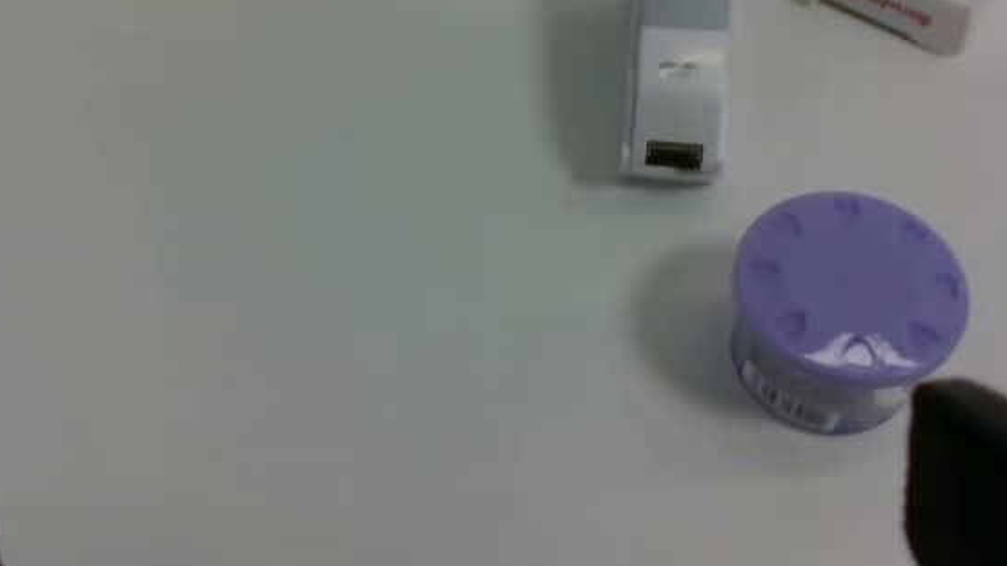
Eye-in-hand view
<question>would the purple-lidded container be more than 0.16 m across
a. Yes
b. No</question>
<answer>b. No</answer>
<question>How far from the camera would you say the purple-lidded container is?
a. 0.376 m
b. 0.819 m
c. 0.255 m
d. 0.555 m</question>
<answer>a. 0.376 m</answer>
